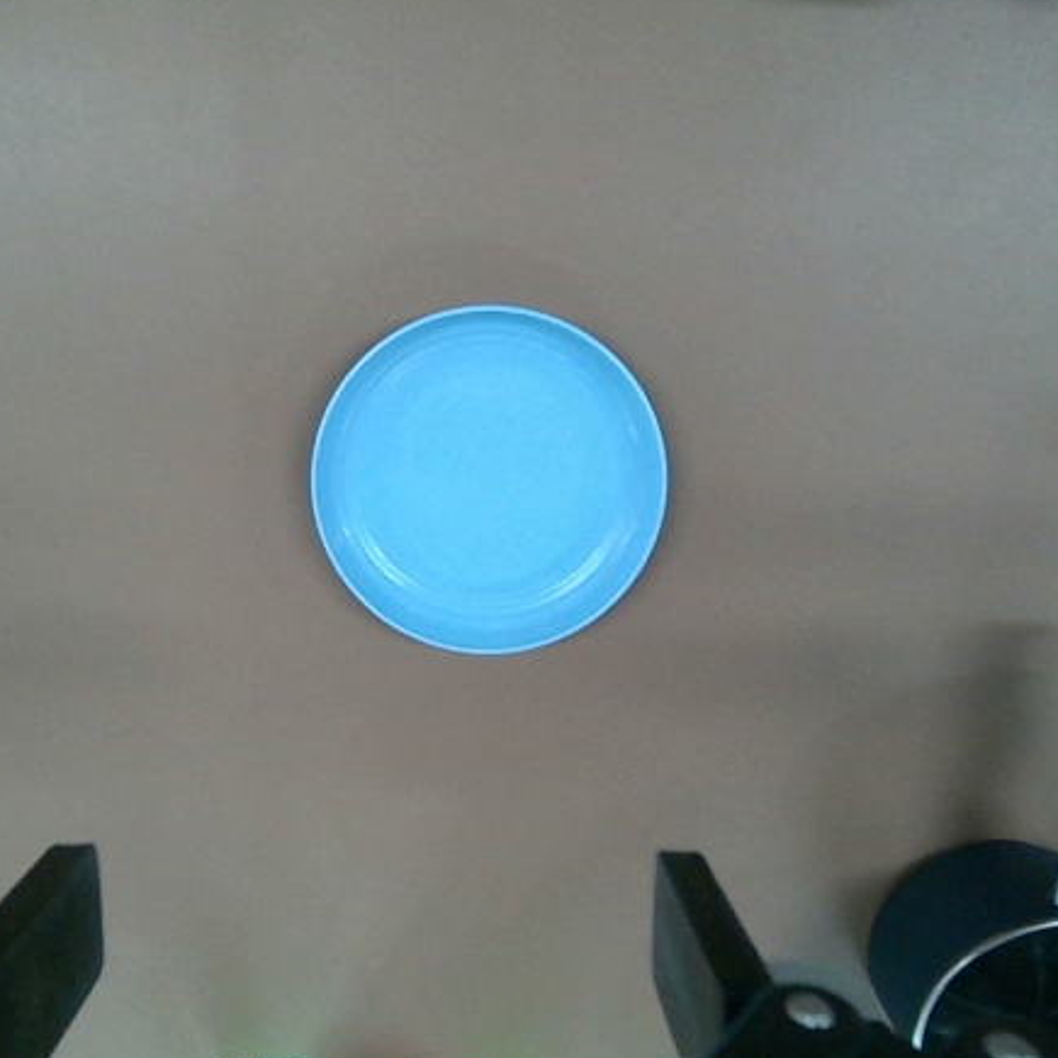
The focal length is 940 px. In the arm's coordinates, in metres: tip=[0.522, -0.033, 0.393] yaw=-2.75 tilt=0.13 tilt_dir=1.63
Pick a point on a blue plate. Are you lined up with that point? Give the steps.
Blue plate: pixel (487, 453)
Where the gripper would land: (451, 476)
Gap right in the image: about 0.021 m
Gap up in the image: about 0.013 m
Image right, in the arm's axes = (cos(yaw), sin(yaw)) = (cos(-2.75), sin(-2.75)) = (-0.924, -0.382)
Image up, in the arm's axes = (-sin(yaw), cos(yaw)) = (0.382, -0.924)
Move = gap right * image right + gap up * image up = 0.021 * (-0.924, -0.382) + 0.013 * (0.382, -0.924) = (-0.014, -0.020) m
Goal = tip + move = (0.522, -0.033) + (-0.014, -0.020) = (0.508, -0.053) m
Length of the move = sqrt((-0.014)^2 + (-0.020)^2) = 0.024 m
Lined up (within 0.02 m)? 0.024 >= 0.02, so no
